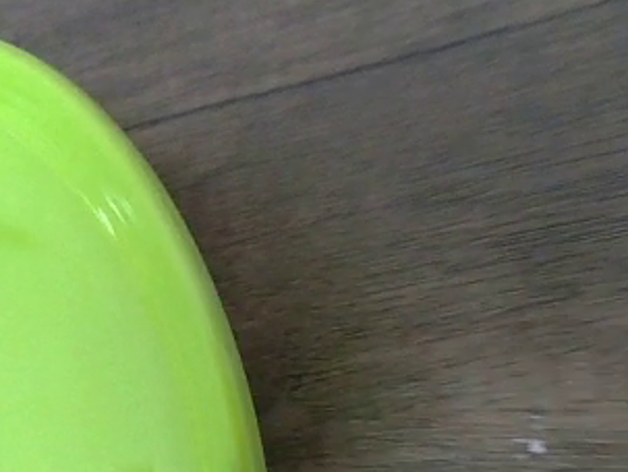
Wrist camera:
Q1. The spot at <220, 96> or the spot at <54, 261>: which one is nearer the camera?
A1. the spot at <54, 261>

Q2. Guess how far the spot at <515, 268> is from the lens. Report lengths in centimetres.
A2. 13 cm

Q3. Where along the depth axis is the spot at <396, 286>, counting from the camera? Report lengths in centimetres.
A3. 14 cm

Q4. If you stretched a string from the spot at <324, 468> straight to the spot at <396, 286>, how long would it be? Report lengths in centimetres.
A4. 3 cm

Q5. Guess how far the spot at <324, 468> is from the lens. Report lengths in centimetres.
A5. 14 cm

